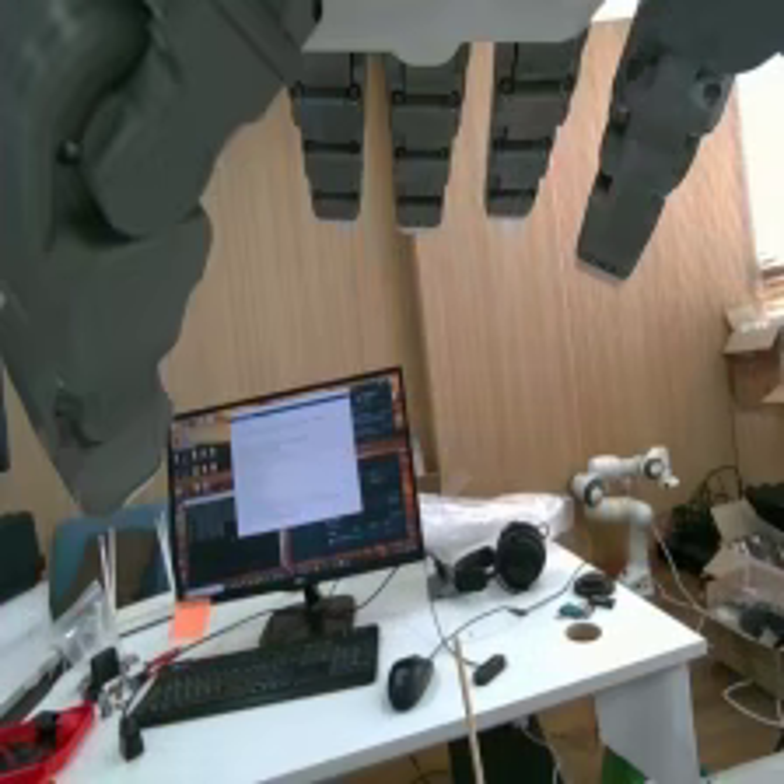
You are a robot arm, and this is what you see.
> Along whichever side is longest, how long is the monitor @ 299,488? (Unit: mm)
Best guess, 518 millimeters.
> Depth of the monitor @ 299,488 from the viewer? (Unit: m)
Looks like 1.031 meters.
